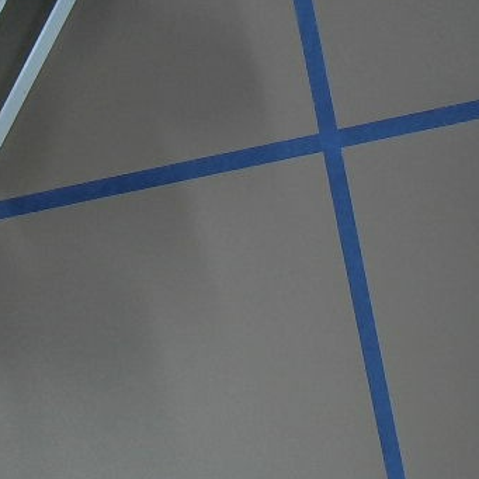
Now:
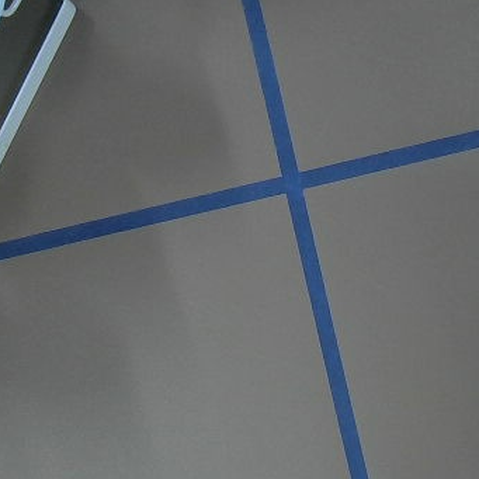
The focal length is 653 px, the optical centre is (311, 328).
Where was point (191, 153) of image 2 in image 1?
[223, 106]
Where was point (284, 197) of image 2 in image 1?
[321, 155]
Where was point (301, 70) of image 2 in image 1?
[343, 19]
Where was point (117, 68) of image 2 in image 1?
[145, 10]
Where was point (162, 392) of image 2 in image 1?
[186, 360]
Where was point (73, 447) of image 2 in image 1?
[91, 415]
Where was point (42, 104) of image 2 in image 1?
[64, 48]
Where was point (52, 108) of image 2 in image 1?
[75, 53]
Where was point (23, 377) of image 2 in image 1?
[39, 340]
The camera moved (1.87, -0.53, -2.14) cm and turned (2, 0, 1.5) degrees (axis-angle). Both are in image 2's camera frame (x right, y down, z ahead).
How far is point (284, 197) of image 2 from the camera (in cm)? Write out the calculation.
In image 1: (321, 155)
Lens distortion: small
Without the rotation = (321, 155) rotated by (-2, 0, -1.5) degrees = (317, 179)
Shift in x = 317 - 284 = 33 px
Pixels from centre = 317 - 311 = 6 px
Depth = (focal length * move right - pixels from centre * move ahead) / shift = (653 * 1.87 - 6 * (-2.14)) / 33 = (1221.11 - (-12.84)) / 33 = 1233.95 / 33 = 37.4 cm
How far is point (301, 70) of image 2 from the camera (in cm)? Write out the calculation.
In image 1: (343, 19)
Lens distortion: small
Without the rotation = (343, 19) rotated by (-2, 0, -1.5) degrees = (335, 46)
Shift in x = 335 - 301 = 34 px
Pixels from centre = 335 - 311 = 24 px
Depth = (focal length * move right - pixels from centre * move ahead) / shift = (653 * 1.87 - 24 * (-2.14)) / 34 = (1221.11 - (-51.36)) / 34 = 1272.47 / 34 = 37.4 cm
